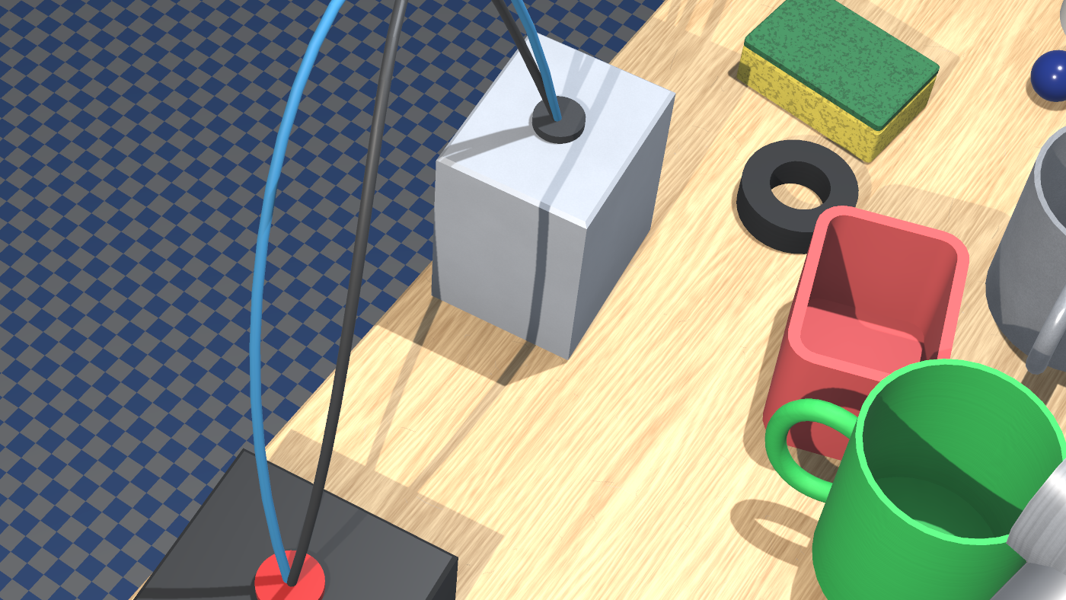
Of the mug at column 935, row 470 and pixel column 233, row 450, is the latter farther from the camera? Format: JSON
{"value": true}
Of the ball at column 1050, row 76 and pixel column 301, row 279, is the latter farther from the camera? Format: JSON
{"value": true}
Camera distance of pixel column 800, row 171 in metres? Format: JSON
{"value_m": 1.039}
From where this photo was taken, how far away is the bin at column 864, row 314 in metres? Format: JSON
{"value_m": 0.998}
